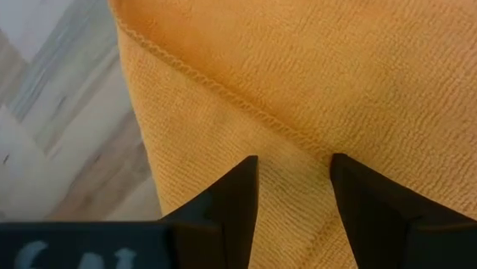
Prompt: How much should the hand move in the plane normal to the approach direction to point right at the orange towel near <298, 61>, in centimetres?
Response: 0.2 centimetres to the right, 4.0 centimetres up

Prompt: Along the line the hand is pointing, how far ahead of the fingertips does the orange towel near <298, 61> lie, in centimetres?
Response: 1.3 centimetres

